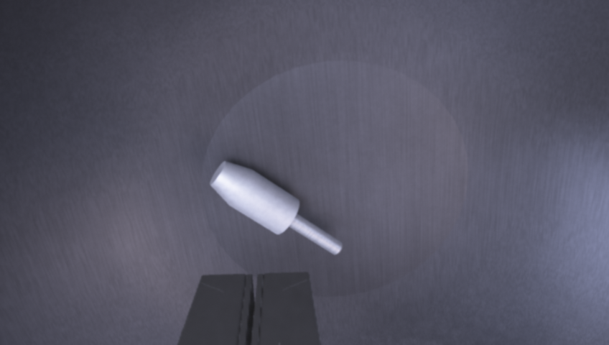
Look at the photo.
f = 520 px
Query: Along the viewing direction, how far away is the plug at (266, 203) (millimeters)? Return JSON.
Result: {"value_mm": 130}
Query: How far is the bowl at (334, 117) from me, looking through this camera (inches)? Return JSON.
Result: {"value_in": 5.2}
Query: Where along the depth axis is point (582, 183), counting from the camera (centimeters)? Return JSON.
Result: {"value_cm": 13.2}
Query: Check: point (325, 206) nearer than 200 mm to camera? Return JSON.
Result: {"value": true}
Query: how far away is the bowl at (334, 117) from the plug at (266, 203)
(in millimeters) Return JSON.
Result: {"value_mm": 28}
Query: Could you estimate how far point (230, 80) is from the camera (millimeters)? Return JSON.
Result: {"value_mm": 125}
